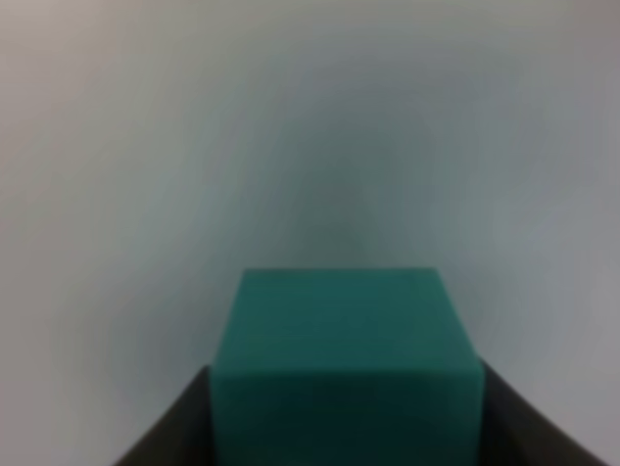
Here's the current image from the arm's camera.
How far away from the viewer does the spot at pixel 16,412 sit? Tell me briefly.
Estimated at 8.9 inches.
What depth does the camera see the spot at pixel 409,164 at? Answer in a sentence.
I'd estimate 9.5 inches.
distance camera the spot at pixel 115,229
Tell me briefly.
Approximately 8.6 inches.
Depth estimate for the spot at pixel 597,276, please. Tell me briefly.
Approximately 11.1 inches.
